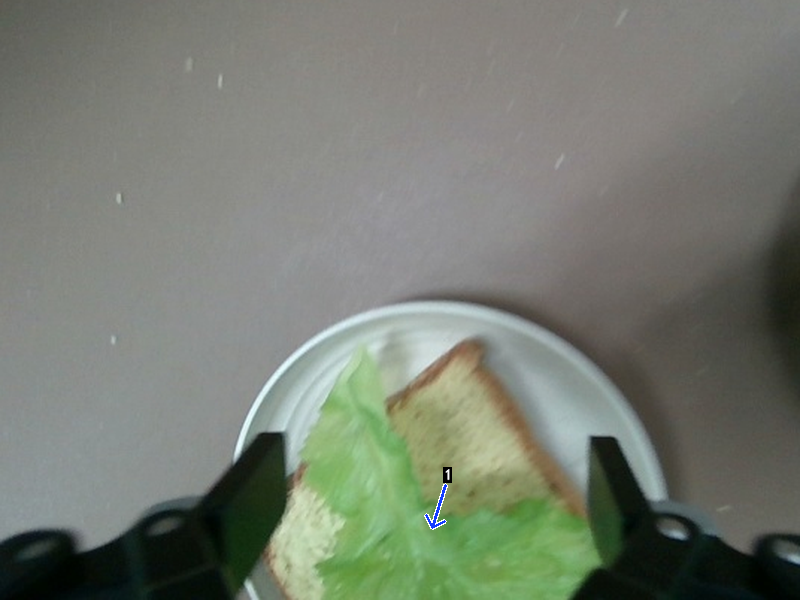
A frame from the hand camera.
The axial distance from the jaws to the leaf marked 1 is 2.6 inches.
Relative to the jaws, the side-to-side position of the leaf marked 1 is 0.4 inches left.
